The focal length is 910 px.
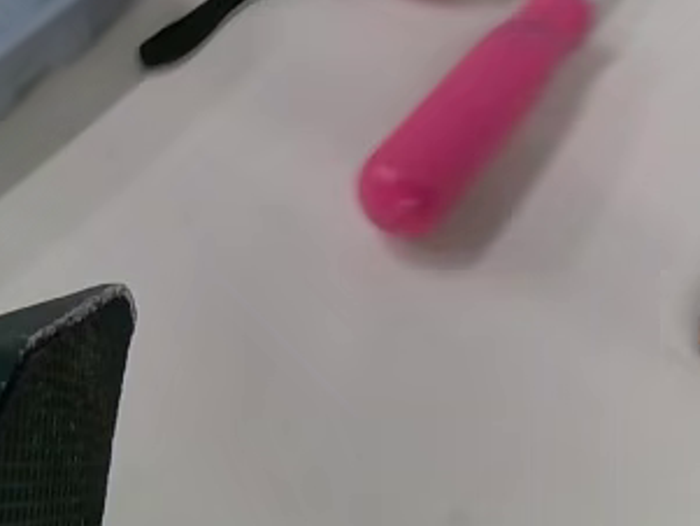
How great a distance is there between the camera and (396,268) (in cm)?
20.6

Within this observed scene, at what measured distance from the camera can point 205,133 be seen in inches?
8.81

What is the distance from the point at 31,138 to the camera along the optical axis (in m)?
0.220

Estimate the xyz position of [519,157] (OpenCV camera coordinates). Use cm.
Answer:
(4.1, -2.6, 22.2)

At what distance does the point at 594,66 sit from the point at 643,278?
0.204 ft

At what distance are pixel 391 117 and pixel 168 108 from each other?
5.5 centimetres

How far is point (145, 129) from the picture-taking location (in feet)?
0.734

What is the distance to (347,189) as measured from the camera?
0.217 meters

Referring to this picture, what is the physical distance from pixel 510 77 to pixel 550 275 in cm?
5.0

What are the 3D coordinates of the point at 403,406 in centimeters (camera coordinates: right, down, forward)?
(1.1, 2.9, 18.9)

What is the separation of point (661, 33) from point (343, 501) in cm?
15.1

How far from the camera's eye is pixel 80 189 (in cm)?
21.4

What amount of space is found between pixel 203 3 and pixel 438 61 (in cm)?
6.4

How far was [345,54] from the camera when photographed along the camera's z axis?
9.37 inches

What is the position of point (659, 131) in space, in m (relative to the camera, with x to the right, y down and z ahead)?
(0.077, -0.033, 0.226)

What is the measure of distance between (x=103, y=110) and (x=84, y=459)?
15.4 cm

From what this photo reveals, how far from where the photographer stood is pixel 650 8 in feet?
0.810

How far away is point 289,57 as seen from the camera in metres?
0.237
